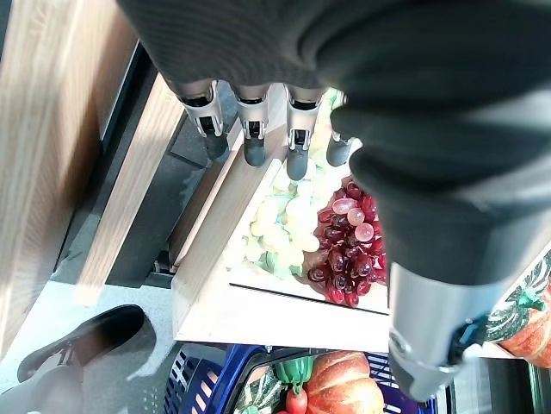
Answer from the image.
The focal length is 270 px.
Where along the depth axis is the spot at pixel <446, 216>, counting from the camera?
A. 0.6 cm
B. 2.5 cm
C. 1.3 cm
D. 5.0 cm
D. 5.0 cm

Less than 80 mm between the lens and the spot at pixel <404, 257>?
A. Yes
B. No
A. Yes

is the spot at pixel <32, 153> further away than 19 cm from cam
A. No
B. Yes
A. No

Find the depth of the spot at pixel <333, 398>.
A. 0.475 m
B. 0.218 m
A. 0.475 m

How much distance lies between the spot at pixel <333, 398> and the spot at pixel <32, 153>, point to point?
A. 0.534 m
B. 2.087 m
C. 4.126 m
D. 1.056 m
A. 0.534 m

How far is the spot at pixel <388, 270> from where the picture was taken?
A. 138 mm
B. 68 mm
B. 68 mm

